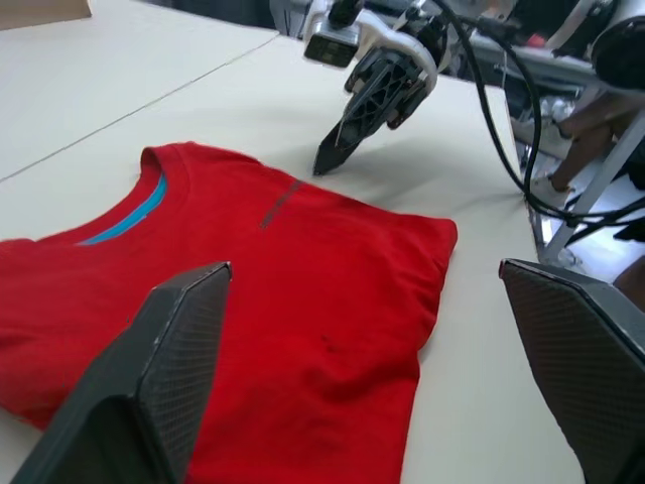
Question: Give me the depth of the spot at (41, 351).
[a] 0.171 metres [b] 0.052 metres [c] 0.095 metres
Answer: a

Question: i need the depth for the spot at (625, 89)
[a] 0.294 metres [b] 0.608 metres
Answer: a

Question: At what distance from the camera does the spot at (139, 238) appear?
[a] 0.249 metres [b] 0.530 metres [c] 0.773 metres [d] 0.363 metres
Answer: a

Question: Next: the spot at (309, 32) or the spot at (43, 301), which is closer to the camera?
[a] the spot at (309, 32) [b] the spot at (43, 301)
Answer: b

